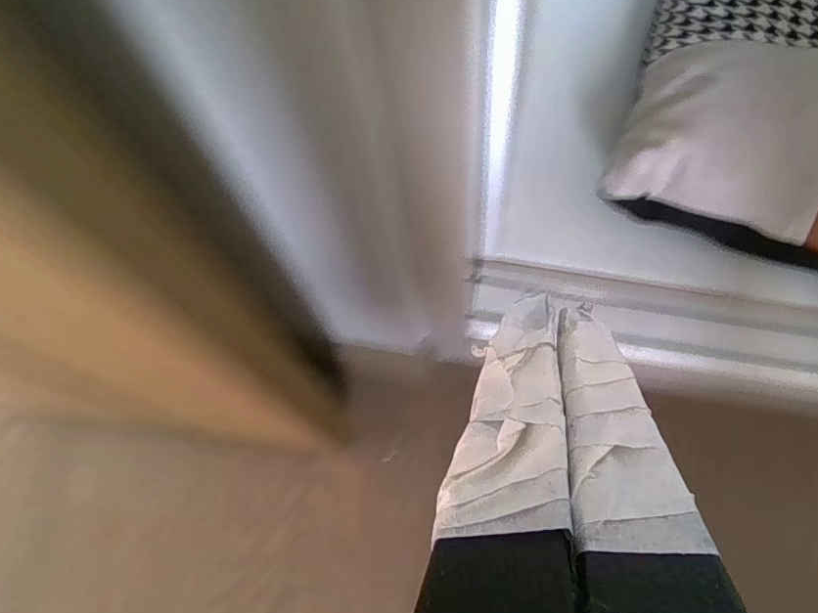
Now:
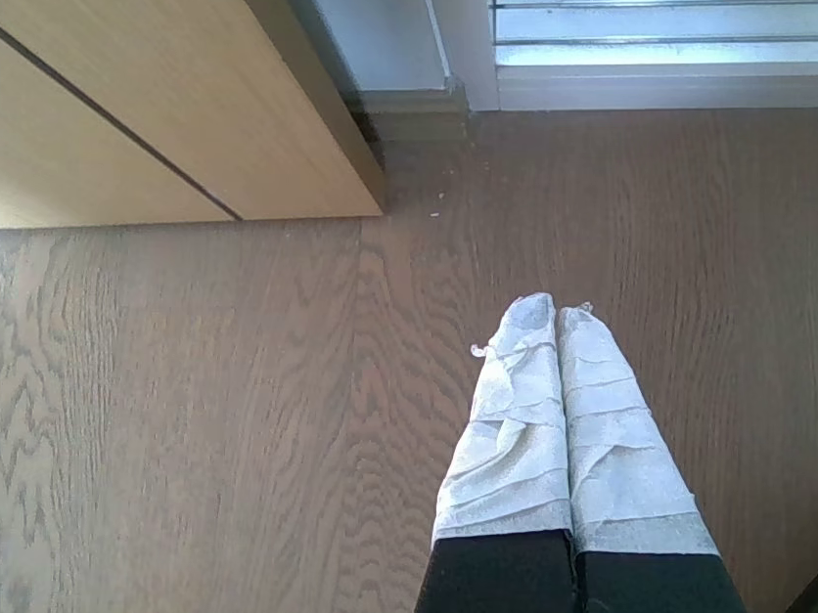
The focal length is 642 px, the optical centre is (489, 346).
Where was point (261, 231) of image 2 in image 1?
[217, 443]
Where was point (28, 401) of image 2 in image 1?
out of view
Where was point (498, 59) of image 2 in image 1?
[468, 332]
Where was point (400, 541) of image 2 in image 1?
out of view
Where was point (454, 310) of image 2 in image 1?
[392, 555]
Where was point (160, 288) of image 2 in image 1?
[103, 487]
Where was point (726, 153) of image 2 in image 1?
[668, 436]
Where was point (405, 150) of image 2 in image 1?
[371, 383]
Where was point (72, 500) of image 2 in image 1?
out of view
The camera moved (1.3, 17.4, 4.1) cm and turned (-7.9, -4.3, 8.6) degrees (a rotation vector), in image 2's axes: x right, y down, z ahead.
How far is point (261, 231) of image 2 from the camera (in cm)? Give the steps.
In image 1: (217, 443)
Lens distortion: small
Without the rotation = (217, 443) rotated by (7.9, 4.3, -8.6) degrees = (286, 387)
Disparity in y = 387 - 231 = 156 px
Pixels from centre = 387 - 346 = 41 px
Depth = (focal length * move down - pixels from centre * move ahead) / disparity = (642 * 17.4 - 41 * 4.1) / 156 = (11170.8 - 168.1) / 156 = 11002.7 / 156 = 70.5 cm
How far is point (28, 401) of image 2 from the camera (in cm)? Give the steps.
In image 1: out of view, so can't triangulate
Estimated depth ~ 67.9 cm
